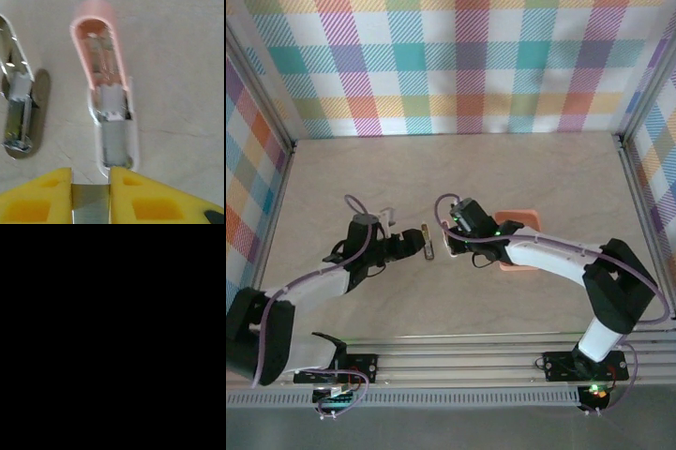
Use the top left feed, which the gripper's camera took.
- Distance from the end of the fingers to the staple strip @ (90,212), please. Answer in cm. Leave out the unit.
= 1.1
